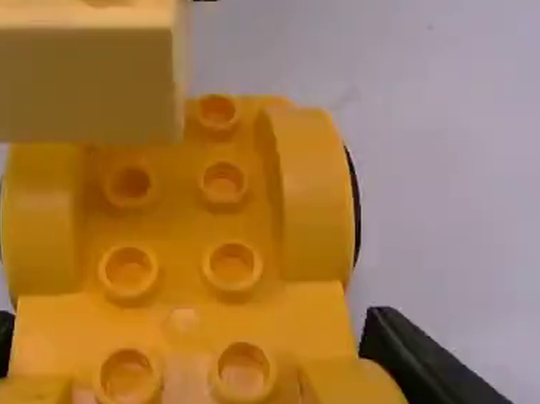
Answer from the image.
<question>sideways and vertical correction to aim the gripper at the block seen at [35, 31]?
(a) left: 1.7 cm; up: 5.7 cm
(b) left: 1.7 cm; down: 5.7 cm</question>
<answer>(a)</answer>
